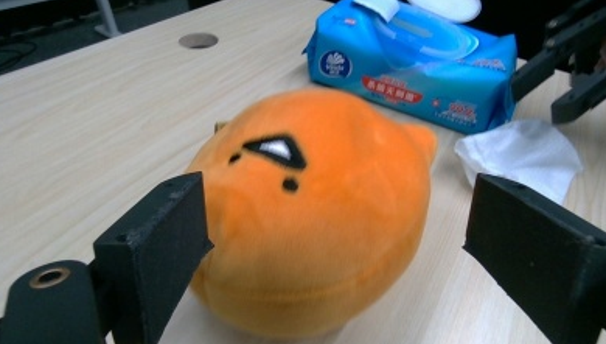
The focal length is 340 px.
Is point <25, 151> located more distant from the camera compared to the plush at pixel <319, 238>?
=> Yep.
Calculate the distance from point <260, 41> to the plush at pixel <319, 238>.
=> Approximately 14.9 inches.
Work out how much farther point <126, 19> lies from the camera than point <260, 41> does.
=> Approximately 64.7 inches.
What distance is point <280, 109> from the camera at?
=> Approximately 6.1 inches.
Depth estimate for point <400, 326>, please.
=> Approximately 7.6 inches.
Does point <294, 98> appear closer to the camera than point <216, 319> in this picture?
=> Yep.
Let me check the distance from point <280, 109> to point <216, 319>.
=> Approximately 4.8 inches.
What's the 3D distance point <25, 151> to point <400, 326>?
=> Approximately 12.2 inches.
